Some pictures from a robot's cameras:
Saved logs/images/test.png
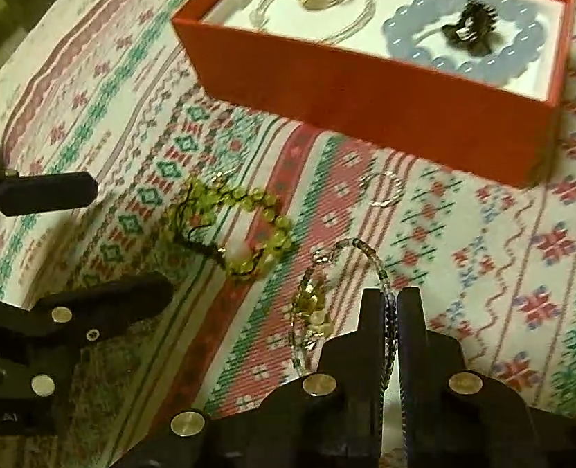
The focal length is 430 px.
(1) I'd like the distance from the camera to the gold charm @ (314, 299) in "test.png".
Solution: 17.6 cm.
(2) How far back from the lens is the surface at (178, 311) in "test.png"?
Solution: 19.0 cm.
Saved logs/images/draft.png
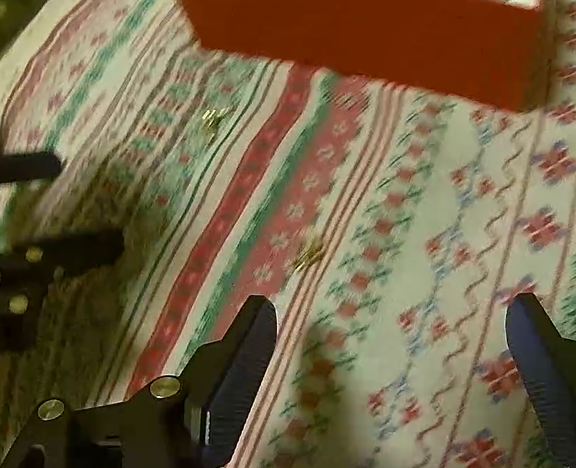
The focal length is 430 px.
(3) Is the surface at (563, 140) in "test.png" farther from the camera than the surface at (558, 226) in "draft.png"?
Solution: Yes.
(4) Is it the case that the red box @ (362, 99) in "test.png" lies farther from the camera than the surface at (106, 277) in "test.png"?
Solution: No.
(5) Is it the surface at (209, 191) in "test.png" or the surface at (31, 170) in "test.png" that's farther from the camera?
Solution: The surface at (31, 170) in "test.png".
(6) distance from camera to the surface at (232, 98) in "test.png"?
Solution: 22.5 cm.
